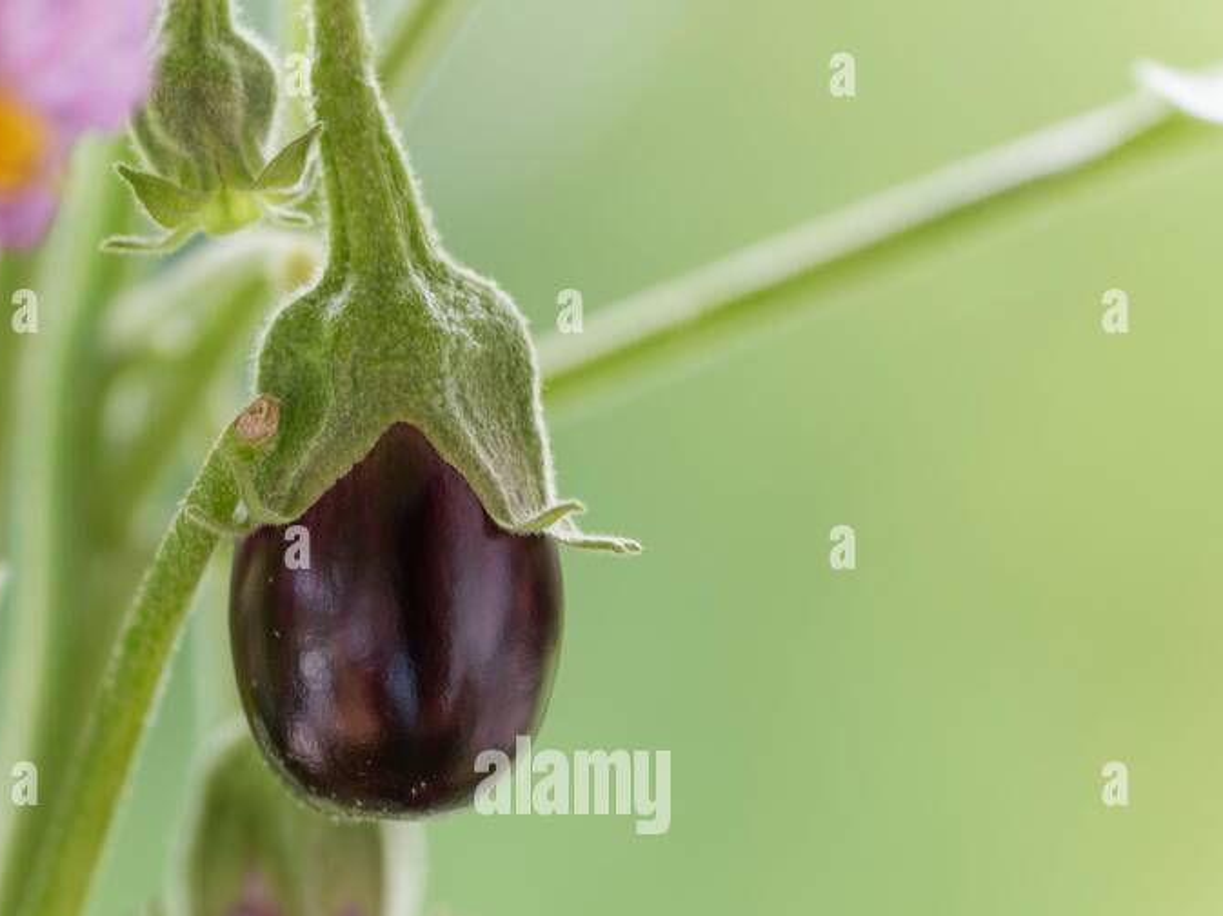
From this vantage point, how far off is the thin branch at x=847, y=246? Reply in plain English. I'd say 49.6 centimeters.
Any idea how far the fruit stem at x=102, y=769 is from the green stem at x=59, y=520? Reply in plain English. About 10.2 centimeters.
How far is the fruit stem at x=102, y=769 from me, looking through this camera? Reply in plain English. Roughly 41.0 centimeters.
